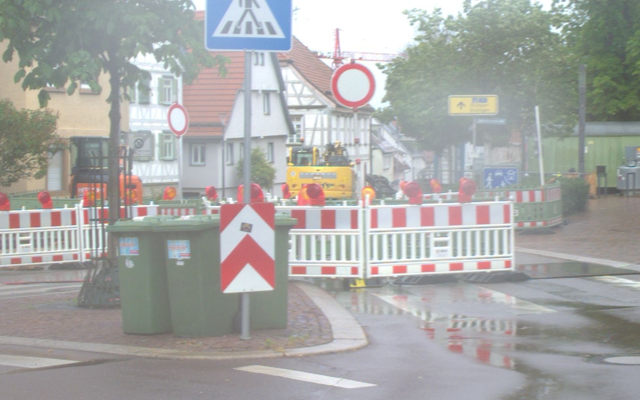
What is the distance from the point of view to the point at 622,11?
5915cm

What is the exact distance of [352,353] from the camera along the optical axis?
507 inches

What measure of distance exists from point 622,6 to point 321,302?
4823 cm

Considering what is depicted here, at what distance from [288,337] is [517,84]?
22.7 m

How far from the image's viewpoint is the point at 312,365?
12.7 metres

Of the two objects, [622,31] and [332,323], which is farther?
[622,31]

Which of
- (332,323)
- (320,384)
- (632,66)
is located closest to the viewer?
(320,384)

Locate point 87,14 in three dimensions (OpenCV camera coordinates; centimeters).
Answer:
(-251, -199, 1659)

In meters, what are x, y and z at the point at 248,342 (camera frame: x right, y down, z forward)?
(-0.93, 1.84, 20.03)

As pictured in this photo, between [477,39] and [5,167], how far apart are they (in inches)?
528

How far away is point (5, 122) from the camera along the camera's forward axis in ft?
111

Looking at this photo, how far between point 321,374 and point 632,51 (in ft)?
168

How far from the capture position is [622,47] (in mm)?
60778

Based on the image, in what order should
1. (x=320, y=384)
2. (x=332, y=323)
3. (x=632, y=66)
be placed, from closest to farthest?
(x=320, y=384) < (x=332, y=323) < (x=632, y=66)

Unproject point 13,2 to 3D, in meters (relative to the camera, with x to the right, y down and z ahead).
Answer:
(-3.27, -2.09, 16.38)

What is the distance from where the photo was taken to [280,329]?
66.0 feet

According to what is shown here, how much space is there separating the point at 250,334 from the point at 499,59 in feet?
74.8

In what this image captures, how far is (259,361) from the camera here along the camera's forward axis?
2013 centimetres

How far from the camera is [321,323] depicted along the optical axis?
13.0m

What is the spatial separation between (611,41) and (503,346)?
42103 mm

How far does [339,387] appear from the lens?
1070 centimetres

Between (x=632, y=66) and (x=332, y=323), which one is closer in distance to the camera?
(x=332, y=323)
